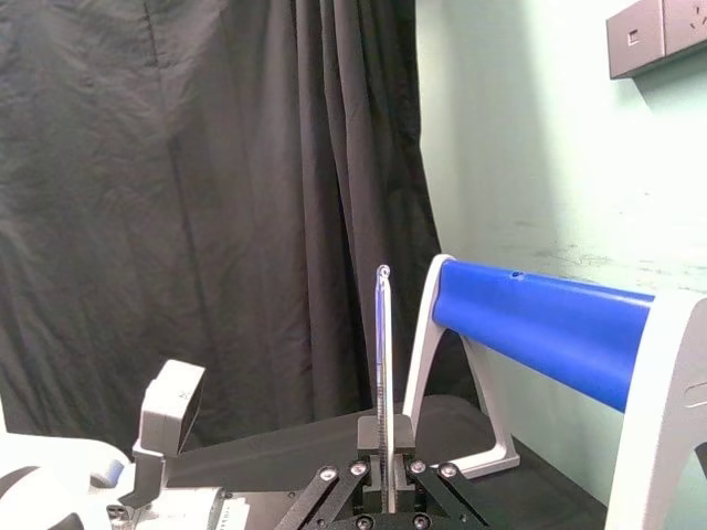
Which one is farther, camera-wise: the spot at (99, 373) or the spot at (223, 447)?
The spot at (99, 373).

What's the camera's distance to the spot at (104, 54)? Measure in centimeters. Round it.
Approx. 115 cm.

camera to the spot at (563, 215) longer than camera to the spot at (132, 59)?
No.

